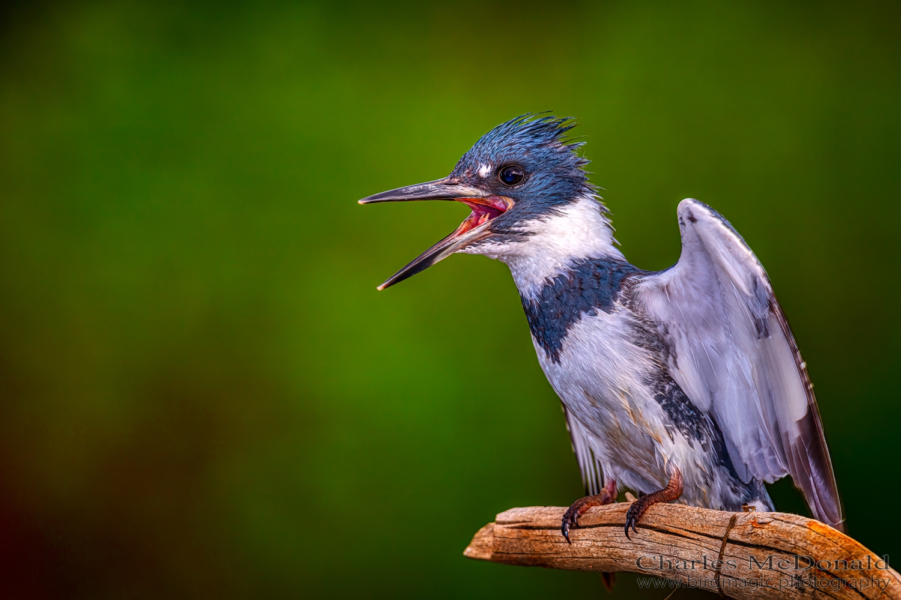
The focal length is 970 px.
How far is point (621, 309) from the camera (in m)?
0.427
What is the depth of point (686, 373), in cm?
42.8
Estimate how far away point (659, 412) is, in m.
0.421
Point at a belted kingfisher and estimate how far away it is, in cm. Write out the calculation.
Location: (641, 334)
Edge pixels: (468, 154), (832, 525)
Size in the image = √((832 − 468)² + (525 − 154)²) = 520 px
Actual size ≈ 23.0 cm
Distance = focal length × actual size ÷ size in the image = 970 × 23.0 ÷ 520 = 42.9 cm
